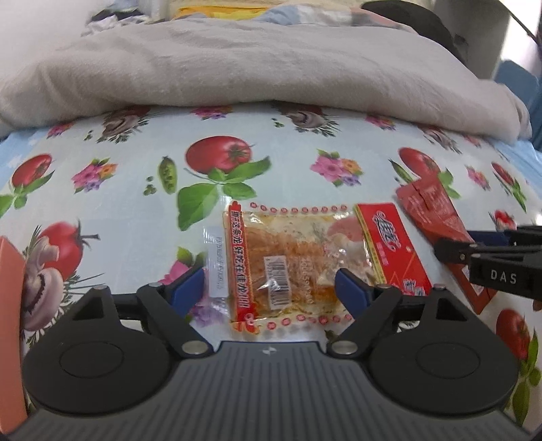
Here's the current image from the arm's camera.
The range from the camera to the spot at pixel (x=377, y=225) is 8.1 inches.
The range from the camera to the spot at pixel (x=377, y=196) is 9.1 inches.
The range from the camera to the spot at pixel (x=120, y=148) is 9.7 inches.
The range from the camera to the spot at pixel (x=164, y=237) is 6.9 inches.
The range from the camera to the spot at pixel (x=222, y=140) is 10.6 inches.
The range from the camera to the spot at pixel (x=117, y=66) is 10.0 inches.
